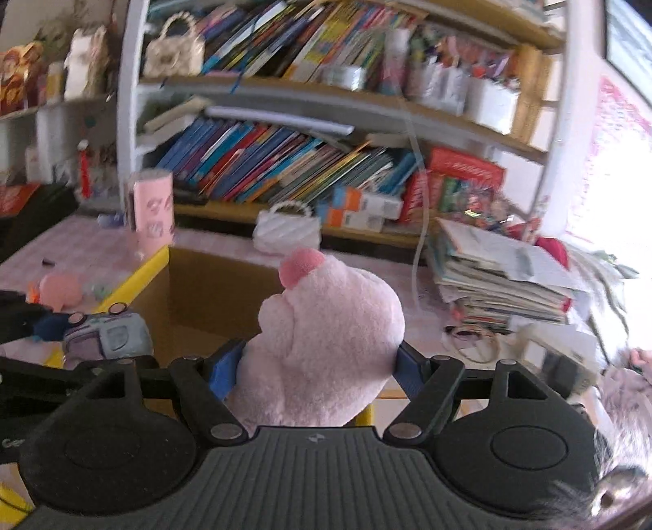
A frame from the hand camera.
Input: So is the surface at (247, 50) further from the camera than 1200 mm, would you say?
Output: no
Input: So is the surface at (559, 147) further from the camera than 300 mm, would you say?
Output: yes
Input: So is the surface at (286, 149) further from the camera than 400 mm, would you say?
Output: yes
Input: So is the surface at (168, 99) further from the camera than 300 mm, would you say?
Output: yes
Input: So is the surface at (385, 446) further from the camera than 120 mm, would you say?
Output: no
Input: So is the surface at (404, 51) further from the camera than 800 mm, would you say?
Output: no
